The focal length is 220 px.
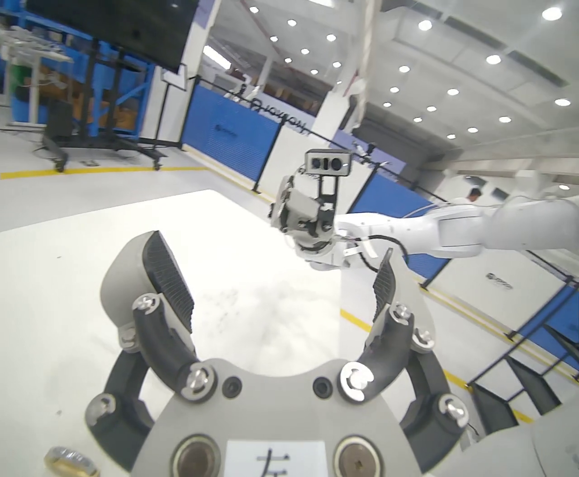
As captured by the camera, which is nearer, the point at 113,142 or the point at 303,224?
the point at 303,224

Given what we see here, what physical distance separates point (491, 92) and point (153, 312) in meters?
5.95

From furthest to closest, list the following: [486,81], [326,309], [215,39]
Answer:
[215,39] > [486,81] > [326,309]

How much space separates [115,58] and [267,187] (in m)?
2.25

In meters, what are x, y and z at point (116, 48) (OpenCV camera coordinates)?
(-1.522, -1.766, 1.817)

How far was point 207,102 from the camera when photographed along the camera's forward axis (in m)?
3.16

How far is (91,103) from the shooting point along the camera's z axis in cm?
224.5

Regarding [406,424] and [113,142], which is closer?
[406,424]

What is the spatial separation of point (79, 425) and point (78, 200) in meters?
1.95

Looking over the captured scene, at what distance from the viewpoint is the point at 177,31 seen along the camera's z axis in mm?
2017

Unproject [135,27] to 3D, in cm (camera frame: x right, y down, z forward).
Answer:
(-126.9, -184.5, 170.1)

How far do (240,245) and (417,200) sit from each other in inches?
115.58

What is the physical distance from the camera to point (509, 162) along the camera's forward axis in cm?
409.7

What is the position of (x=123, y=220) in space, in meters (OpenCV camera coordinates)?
(-0.347, -0.040, 0.464)

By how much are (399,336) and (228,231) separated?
0.60 m

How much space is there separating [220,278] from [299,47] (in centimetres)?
649.2

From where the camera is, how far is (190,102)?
127.02 inches

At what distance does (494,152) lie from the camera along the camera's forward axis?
443.9cm

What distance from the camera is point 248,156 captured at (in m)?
3.32

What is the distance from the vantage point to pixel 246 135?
10.519 feet

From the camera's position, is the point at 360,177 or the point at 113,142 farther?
the point at 360,177

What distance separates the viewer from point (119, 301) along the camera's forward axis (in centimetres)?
8.5

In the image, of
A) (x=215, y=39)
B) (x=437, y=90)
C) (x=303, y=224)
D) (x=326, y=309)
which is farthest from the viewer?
(x=215, y=39)
